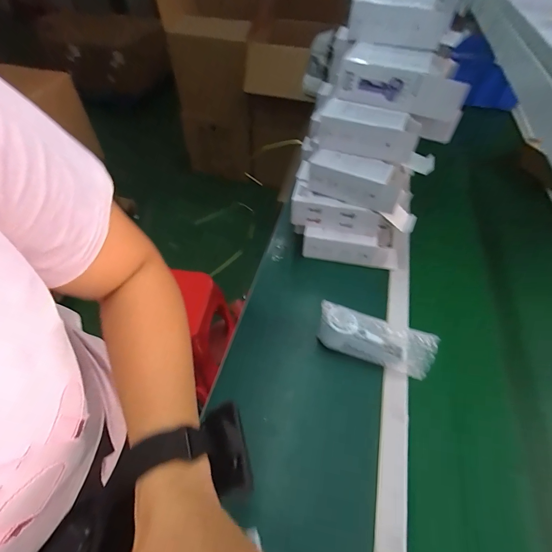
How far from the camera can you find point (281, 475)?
0.550 meters

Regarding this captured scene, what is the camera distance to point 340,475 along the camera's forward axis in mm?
546

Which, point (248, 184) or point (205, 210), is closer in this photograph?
point (248, 184)

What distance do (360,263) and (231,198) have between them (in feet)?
5.260

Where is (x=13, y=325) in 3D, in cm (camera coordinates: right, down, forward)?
(-14.2, 2.7, 17.3)

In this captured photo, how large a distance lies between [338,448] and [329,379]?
0.388 feet

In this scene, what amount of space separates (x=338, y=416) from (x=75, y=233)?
1.733 feet

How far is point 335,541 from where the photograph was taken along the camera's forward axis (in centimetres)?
49.7

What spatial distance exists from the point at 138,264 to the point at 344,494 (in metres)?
0.499

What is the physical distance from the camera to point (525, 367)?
3.389ft

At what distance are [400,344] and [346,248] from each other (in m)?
0.253

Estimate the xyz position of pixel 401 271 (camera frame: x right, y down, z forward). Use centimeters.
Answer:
(28.6, -1.0, 73.3)

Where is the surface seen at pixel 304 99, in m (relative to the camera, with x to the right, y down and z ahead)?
(0.138, -0.844, 1.534)

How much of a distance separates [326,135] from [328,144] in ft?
0.061

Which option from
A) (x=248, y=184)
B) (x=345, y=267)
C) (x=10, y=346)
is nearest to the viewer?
(x=10, y=346)

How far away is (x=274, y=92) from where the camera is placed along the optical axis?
1.583 meters

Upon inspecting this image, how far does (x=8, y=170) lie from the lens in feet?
0.579

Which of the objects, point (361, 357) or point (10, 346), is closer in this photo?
point (10, 346)

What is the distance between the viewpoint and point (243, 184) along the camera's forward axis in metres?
2.099

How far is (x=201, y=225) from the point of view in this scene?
2.382 metres

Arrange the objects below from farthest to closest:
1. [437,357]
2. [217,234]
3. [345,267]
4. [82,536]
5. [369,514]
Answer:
[217,234], [437,357], [345,267], [369,514], [82,536]

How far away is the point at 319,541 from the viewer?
19.66 inches

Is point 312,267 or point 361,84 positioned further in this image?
point 312,267
